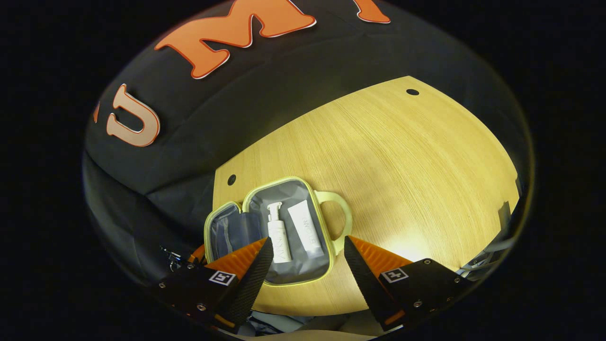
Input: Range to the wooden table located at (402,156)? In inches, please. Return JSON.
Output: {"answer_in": 13.3}
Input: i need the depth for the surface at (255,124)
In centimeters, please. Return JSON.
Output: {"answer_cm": 51.7}
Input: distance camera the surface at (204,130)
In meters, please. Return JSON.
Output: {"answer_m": 0.433}
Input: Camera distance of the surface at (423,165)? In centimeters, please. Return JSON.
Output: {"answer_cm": 30.2}
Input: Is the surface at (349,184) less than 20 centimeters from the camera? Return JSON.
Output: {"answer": false}
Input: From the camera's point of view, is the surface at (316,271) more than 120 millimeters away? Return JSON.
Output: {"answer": true}
